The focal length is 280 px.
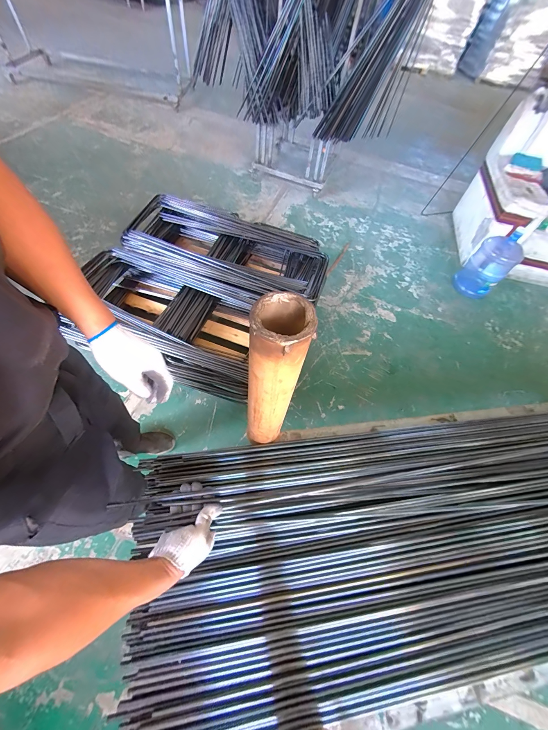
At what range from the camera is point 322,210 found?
2.282m

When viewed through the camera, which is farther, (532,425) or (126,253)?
(126,253)

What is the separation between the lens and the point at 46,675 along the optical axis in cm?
89.2

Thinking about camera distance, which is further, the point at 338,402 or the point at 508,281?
the point at 508,281

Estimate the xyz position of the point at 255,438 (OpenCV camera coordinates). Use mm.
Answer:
(-49, 193, 718)

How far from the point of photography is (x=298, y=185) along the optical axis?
90.70 inches

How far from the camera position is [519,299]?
186.9 centimetres

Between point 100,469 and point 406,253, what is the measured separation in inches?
88.94

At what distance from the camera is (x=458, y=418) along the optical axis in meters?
0.867

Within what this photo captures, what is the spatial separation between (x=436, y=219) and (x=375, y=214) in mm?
516

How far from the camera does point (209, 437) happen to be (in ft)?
4.278

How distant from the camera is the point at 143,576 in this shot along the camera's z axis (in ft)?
1.376

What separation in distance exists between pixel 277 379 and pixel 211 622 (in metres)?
0.543

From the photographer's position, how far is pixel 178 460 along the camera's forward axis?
27.11 inches

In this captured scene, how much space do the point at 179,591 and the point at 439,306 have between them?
1981 millimetres

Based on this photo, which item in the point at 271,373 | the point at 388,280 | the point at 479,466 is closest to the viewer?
the point at 271,373

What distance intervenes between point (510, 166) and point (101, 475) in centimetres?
257.6

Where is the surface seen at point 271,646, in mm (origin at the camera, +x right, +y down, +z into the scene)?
(-5, 576, 562)

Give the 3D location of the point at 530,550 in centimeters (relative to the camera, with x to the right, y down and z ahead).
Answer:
(63.5, 46.1, 68.3)

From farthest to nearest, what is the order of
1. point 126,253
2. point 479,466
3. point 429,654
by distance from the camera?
point 126,253, point 479,466, point 429,654

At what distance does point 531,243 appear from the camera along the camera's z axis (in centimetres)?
172.3

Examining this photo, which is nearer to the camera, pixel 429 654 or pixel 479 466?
pixel 429 654

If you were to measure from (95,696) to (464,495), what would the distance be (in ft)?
4.263
